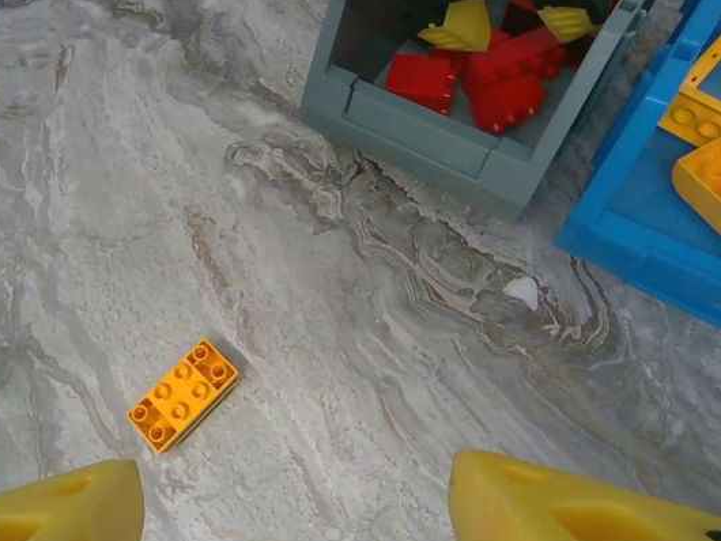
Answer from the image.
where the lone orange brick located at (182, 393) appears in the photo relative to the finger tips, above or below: above
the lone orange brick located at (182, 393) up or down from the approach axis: down
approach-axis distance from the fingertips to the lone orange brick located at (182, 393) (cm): 17.9
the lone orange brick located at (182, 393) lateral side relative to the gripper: left
